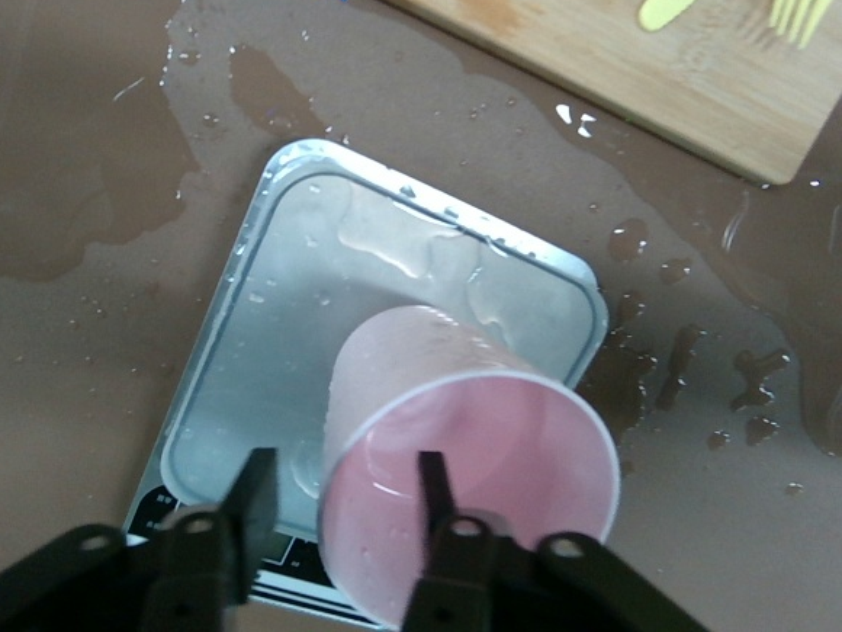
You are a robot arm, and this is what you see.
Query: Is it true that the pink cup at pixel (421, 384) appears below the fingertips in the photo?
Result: No.
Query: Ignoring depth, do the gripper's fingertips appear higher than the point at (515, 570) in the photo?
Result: Yes.
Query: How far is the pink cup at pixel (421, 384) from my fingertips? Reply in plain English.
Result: From the fingertips, the distance to the pink cup at pixel (421, 384) comes to 5.7 centimeters.
